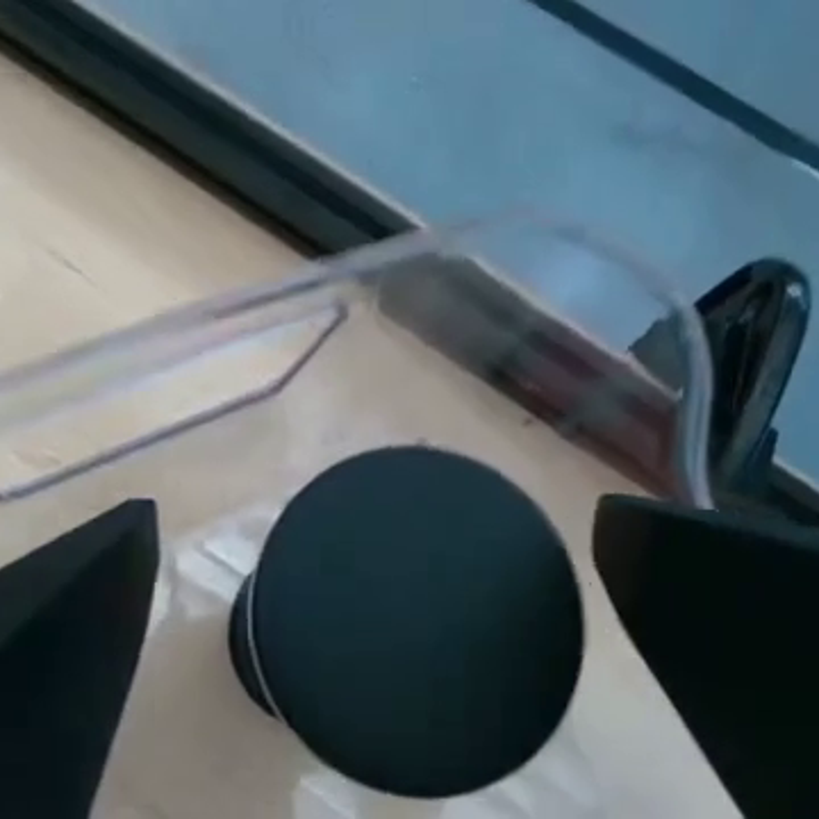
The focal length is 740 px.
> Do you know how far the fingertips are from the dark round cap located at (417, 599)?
1.2 centimeters
